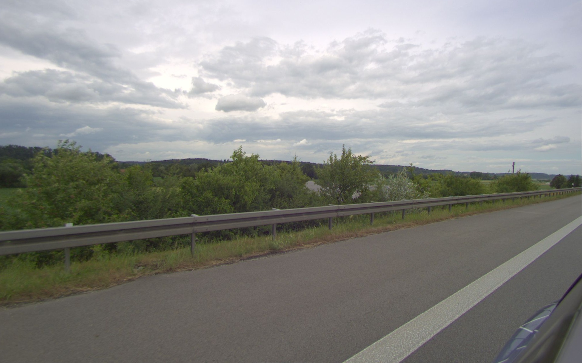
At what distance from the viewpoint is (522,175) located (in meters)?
32.0

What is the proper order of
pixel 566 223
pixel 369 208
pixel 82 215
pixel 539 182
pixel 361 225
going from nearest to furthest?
pixel 82 215 < pixel 361 225 < pixel 369 208 < pixel 566 223 < pixel 539 182

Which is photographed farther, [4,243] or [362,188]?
[362,188]

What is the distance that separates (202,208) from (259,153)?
10.6 feet

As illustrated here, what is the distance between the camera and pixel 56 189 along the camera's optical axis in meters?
7.14

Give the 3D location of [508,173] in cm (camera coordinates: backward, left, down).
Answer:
(-3247, -2386, -45)

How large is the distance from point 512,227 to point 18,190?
1336 cm

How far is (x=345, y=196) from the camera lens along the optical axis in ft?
44.2

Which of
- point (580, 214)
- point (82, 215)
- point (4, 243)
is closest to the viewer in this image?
point (4, 243)

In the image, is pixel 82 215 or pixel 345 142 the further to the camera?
pixel 345 142

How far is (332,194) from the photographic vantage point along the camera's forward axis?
15.5 m

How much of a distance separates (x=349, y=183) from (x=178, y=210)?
8.89 m

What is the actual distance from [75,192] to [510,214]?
15.5 metres

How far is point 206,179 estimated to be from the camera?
33.3 feet

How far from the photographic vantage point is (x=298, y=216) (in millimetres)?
7108

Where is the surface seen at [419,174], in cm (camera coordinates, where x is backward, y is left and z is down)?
(-2277, -1003, -28)

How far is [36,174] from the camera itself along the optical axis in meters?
6.87

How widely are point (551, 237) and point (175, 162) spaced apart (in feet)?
36.2

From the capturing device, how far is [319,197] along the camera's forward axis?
42.6 feet

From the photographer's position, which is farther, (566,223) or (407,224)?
(566,223)

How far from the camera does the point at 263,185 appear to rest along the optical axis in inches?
463

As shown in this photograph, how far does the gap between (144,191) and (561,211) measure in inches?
680

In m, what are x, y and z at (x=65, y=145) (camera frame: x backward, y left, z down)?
(-7.25, 5.34, -0.76)
